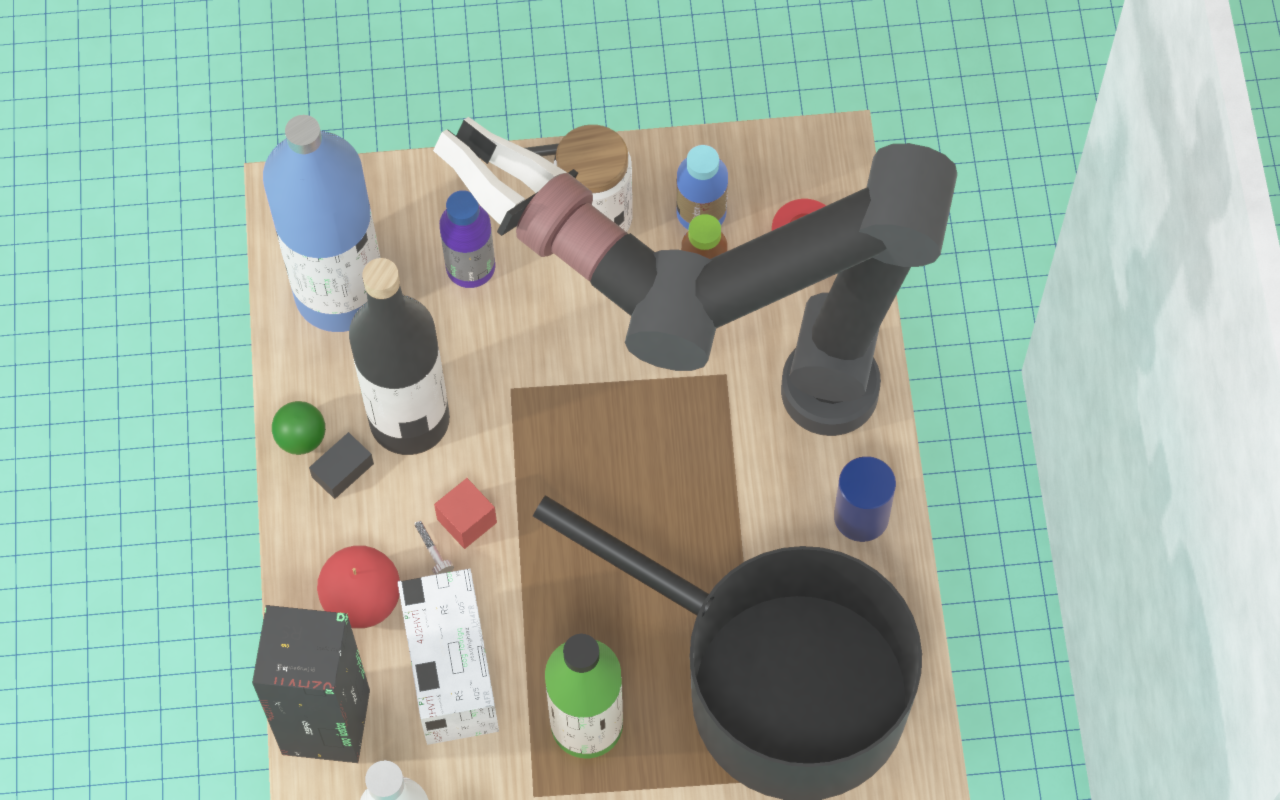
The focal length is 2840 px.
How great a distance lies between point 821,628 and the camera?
8.426ft

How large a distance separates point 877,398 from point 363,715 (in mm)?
557

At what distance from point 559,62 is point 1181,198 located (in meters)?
1.274

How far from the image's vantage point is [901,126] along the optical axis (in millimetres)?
3574

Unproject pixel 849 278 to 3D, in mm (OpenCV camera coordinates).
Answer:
(178, -103, 2408)

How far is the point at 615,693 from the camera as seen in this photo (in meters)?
2.405

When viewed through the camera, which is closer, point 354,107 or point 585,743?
point 585,743

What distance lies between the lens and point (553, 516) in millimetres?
2467

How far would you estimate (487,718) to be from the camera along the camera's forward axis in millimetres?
2495

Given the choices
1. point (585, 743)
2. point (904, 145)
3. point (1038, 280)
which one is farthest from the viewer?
point (1038, 280)

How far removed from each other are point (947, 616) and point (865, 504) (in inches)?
31.73

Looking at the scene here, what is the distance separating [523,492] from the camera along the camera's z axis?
2629mm

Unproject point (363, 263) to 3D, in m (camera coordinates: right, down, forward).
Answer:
(-0.253, -0.125, 2.602)

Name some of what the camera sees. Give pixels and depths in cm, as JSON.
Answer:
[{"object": "bottle", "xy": [398, 365], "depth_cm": 247.1}, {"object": "ball", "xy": [298, 427], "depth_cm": 260.6}]

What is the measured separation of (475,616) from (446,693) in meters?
0.075

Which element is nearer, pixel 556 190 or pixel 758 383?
pixel 556 190

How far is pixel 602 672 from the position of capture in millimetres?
2382

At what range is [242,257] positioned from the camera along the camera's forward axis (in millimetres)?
3505
